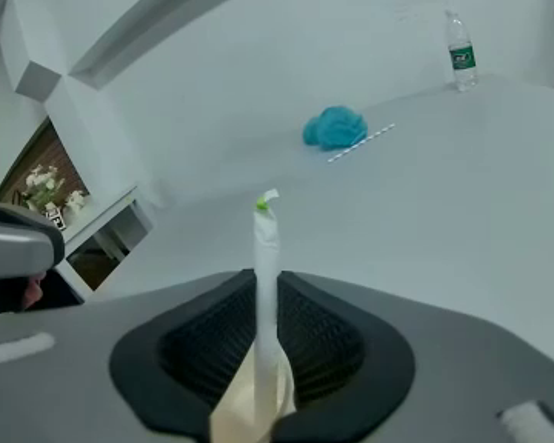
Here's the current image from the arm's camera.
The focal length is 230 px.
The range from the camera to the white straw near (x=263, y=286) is 113 mm.
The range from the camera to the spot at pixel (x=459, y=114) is 389 mm.
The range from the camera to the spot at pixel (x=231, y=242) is 378 mm.
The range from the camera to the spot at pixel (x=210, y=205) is 524 mm.
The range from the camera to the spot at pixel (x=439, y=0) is 477 mm.
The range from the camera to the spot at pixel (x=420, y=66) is 646 mm.
